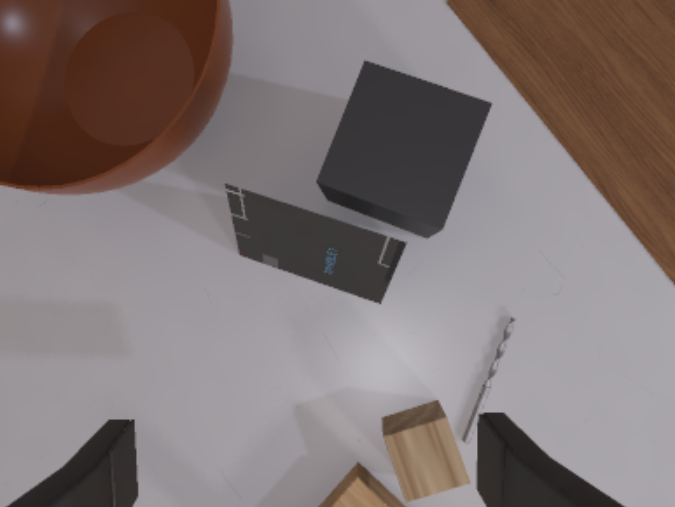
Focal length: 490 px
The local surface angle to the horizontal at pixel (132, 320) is 0 deg.
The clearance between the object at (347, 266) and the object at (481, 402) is 6.0 centimeters.
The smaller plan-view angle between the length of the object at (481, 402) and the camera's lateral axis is 68 deg.
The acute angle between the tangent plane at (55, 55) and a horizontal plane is 38 deg.
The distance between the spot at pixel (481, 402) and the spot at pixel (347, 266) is 9.4 centimeters.
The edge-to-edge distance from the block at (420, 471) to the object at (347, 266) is 5.3 centimeters.
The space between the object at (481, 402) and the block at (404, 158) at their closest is 5.5 centimeters.
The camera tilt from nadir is 4 deg.
